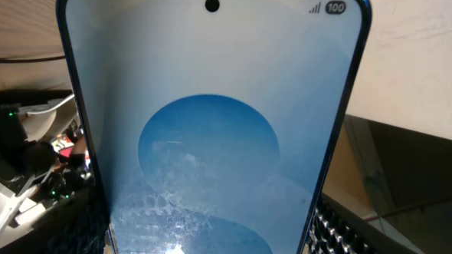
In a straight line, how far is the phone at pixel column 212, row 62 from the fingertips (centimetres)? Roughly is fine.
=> About 6 cm
